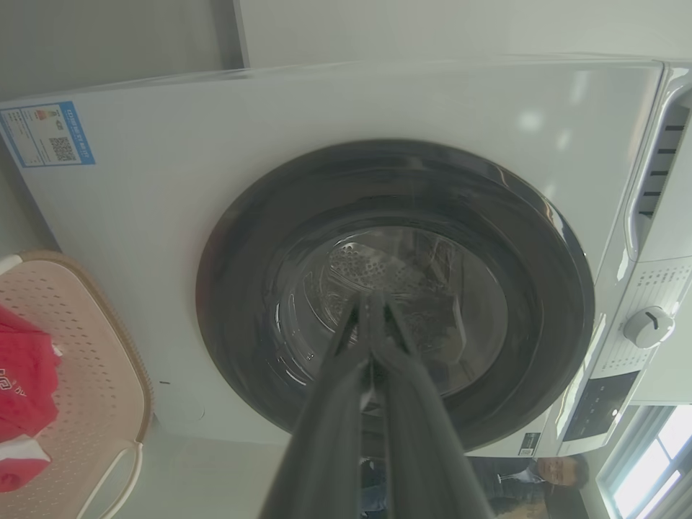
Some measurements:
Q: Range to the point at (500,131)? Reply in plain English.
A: The camera is separated from the point at (500,131) by 331 mm.
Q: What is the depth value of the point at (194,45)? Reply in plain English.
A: The range from the camera to the point at (194,45) is 845 mm.
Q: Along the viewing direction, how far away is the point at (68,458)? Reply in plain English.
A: The distance from the camera to the point at (68,458) is 456 mm.
